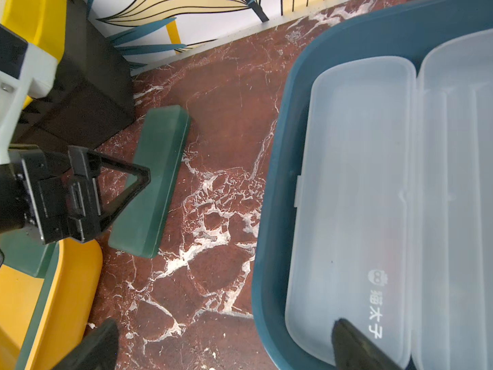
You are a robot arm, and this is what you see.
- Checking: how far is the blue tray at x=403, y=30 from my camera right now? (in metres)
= 0.169
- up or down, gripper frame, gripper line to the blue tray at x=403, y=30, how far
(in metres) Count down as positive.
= -0.117
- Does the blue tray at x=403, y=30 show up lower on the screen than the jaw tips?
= no
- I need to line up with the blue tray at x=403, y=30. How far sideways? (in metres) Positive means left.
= -0.133
